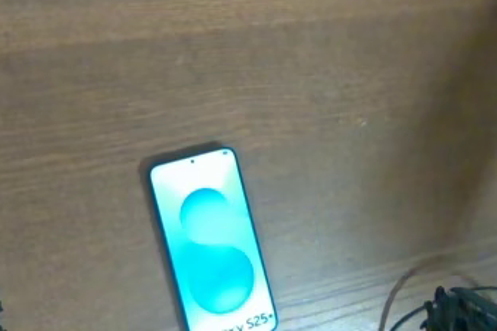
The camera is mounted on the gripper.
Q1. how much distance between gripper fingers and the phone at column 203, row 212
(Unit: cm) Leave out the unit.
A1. 28.9

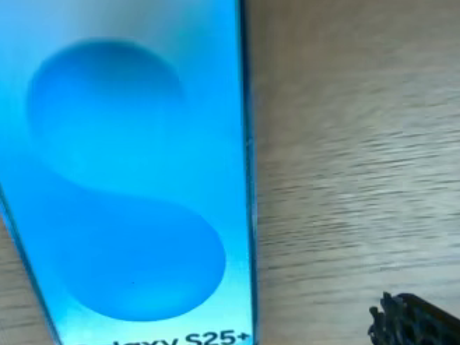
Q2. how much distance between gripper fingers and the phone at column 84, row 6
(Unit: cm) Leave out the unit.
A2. 7.1

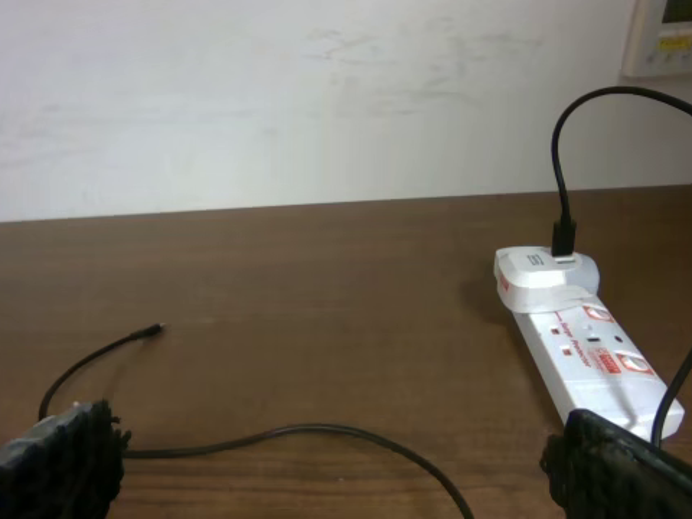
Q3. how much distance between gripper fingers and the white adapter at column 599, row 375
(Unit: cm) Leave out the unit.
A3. 26.1

